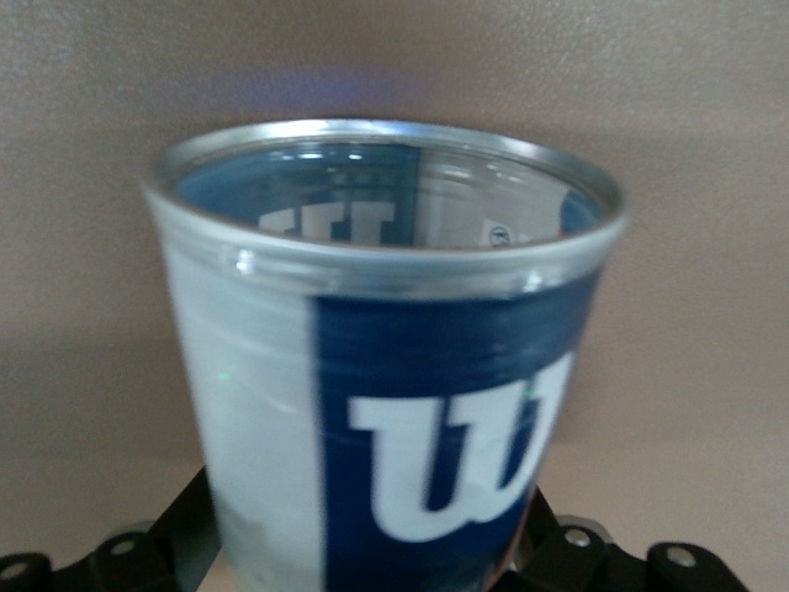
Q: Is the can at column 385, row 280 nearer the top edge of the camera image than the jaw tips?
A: Yes.
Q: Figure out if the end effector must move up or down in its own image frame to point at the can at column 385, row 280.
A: Up.
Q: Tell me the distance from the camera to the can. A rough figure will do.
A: 9 centimeters.
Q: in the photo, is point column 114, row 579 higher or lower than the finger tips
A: Lower.
